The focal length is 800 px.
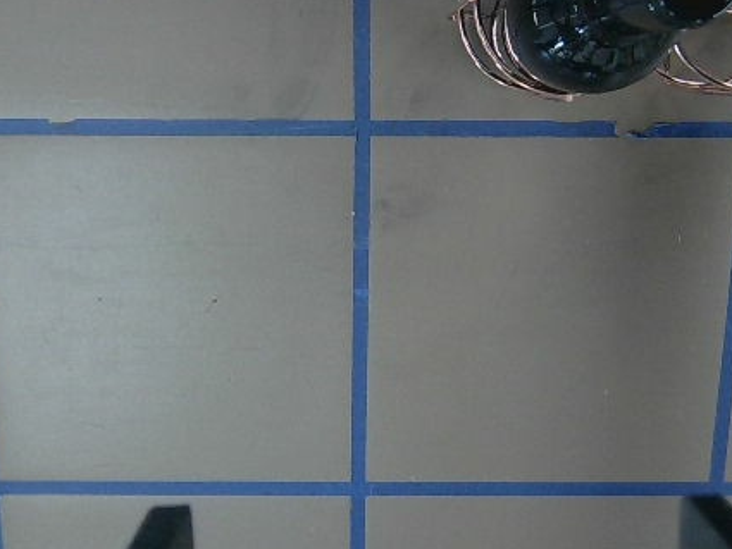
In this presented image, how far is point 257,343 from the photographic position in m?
0.52

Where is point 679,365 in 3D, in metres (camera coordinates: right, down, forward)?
(0.202, 0.059, 0.516)

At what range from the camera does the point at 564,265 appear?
500 mm

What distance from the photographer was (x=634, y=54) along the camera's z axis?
30.2cm

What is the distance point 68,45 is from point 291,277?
0.635 ft

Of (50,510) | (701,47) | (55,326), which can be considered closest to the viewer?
(701,47)

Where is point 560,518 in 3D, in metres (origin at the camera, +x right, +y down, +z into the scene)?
(0.131, 0.164, 0.544)

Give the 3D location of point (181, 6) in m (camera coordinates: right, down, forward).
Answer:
(-0.109, -0.158, 0.462)

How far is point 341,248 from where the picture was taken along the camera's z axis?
1.635 feet

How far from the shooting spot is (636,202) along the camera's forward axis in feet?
1.60

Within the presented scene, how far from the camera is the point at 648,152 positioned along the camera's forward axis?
48.0cm

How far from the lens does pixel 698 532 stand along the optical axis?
0.14 meters

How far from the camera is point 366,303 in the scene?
1.665 feet

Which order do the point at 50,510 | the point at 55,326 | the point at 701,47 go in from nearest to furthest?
1. the point at 701,47
2. the point at 55,326
3. the point at 50,510

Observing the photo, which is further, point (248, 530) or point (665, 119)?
point (248, 530)

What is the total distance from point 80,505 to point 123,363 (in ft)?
0.35

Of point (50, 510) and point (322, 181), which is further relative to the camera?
point (50, 510)

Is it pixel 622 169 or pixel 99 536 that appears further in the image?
pixel 99 536

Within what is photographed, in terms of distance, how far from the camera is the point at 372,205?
49.1 centimetres

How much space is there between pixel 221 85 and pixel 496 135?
0.555 feet

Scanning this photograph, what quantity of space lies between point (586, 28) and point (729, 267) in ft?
0.89

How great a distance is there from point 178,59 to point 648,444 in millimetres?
388

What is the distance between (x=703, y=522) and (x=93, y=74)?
0.43 m
